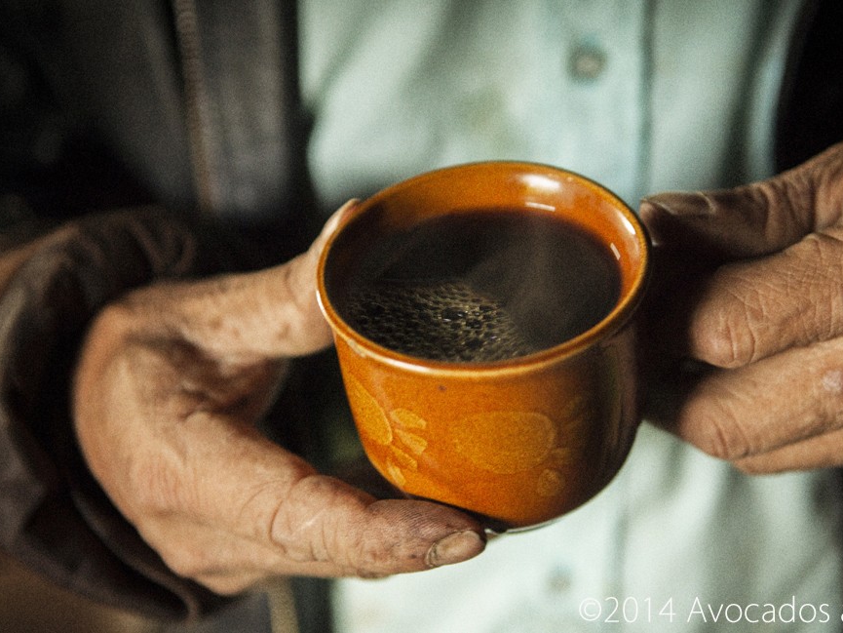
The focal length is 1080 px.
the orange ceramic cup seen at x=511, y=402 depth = 24cm
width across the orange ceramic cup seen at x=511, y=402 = 9cm
